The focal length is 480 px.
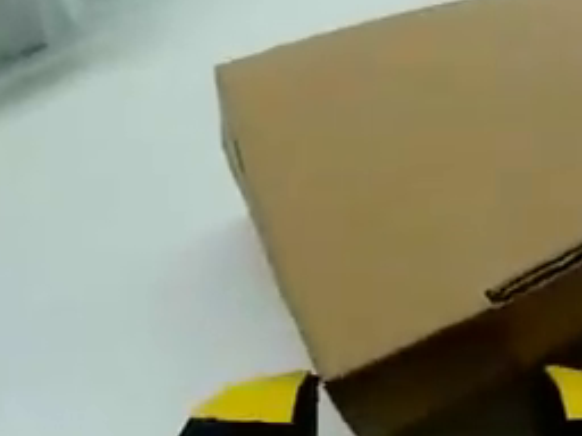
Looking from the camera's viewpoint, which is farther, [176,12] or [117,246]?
[176,12]

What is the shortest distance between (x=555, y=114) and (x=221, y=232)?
7.30 inches

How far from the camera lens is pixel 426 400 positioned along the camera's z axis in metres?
0.117

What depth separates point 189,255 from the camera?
0.856ft

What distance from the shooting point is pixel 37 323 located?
25.3 centimetres

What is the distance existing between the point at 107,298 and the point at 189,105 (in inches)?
6.23

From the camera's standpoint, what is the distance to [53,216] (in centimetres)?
30.4

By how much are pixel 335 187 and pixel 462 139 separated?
4.1 cm

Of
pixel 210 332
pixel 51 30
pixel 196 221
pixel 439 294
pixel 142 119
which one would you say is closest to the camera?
pixel 439 294

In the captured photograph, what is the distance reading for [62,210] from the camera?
306 mm

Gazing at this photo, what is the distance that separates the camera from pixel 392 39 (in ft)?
0.596

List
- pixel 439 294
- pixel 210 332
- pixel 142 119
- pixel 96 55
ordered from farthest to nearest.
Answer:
1. pixel 96 55
2. pixel 142 119
3. pixel 210 332
4. pixel 439 294

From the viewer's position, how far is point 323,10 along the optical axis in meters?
0.404

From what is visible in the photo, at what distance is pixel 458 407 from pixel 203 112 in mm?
255

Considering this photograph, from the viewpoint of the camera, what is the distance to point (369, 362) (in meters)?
0.098

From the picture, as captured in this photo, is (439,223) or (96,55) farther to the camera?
(96,55)

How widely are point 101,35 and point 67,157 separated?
0.637 feet

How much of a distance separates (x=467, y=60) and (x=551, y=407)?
0.128 meters

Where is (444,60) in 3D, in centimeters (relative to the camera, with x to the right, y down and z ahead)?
(5.5, -5.9, 16.4)

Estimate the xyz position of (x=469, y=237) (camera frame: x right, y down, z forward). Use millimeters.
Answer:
(43, 5, 111)

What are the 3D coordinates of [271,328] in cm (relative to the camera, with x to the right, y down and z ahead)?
(-1.1, 5.2, 22.5)

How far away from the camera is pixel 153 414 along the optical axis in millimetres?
209

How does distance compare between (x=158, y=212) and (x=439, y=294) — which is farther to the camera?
(x=158, y=212)
